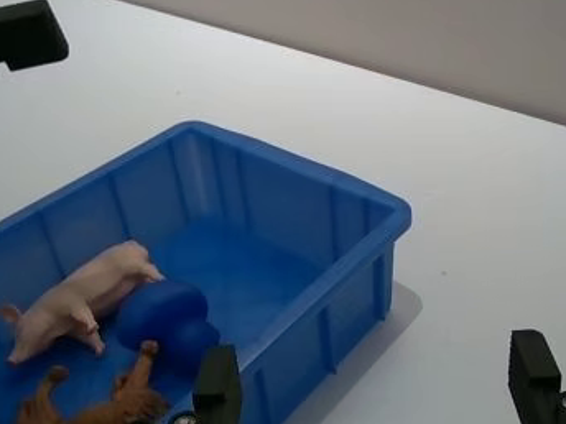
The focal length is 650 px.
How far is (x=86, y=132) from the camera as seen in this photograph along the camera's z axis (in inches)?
22.91

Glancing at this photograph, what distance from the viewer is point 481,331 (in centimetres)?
36.0

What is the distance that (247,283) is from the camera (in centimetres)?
40.6

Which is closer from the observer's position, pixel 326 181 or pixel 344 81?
pixel 326 181

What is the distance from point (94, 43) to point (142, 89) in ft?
0.471

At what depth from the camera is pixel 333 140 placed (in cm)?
53.8

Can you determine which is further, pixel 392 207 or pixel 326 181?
pixel 326 181

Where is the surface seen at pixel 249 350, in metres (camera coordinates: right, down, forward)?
(-0.013, 0.058, 0.276)

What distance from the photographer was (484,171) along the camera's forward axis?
1.586 feet

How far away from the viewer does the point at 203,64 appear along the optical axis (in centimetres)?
67.5

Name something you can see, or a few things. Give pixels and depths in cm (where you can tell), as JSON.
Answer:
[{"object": "pig", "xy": [83, 294], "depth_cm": 37.0}, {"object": "box", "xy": [324, 275]}]

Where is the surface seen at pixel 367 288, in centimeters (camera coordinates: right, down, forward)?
(4.6, 4.1, 34.6)

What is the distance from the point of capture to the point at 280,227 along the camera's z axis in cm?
41.9

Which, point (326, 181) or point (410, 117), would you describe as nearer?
point (326, 181)

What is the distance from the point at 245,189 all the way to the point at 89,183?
0.095 m

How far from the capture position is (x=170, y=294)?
348mm

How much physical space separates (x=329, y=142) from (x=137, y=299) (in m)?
0.243

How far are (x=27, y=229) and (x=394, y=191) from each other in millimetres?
246
